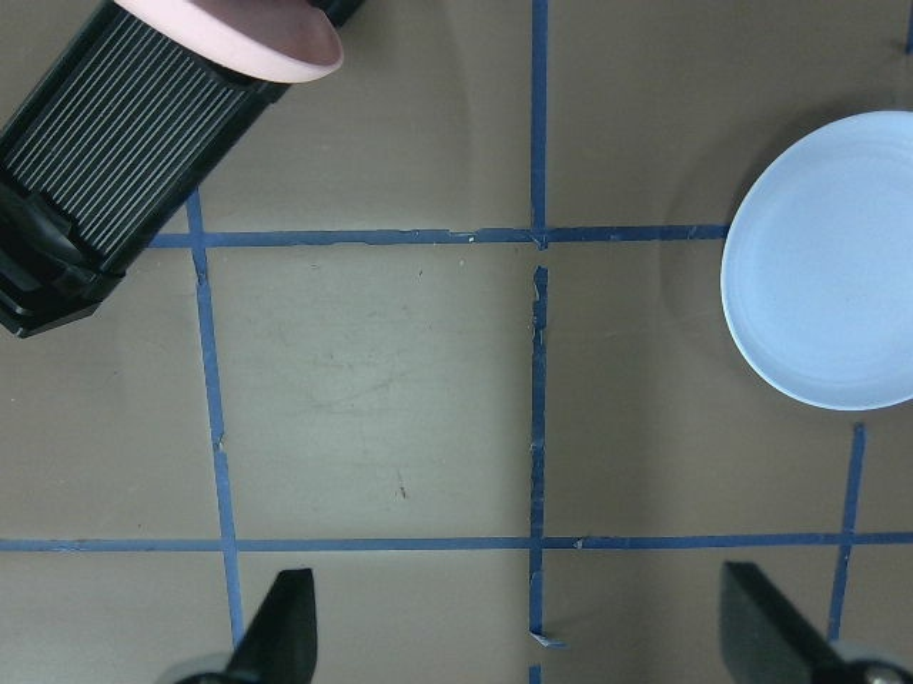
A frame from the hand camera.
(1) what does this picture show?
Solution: A wrist-camera view of a blue-taped work surface with a pale plate, a ridged black rack and a pink dish.
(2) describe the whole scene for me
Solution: A tan surface is marked into a grid with blue tape. A round, pale plate sits at the right, and a black rack with ridges is at the upper left with a pink dish on it. Two dark gripper fingers poke in at the bottom edge.
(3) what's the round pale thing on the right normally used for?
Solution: It's normally used for serving or holding food.
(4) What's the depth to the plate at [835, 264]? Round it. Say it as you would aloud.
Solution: Forty-six centimetres.
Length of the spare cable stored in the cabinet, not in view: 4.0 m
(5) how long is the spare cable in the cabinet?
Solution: 4.0 m
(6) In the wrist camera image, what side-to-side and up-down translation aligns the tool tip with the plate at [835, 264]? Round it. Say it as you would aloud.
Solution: Twenty-five centimetres right / eight centimetres up.
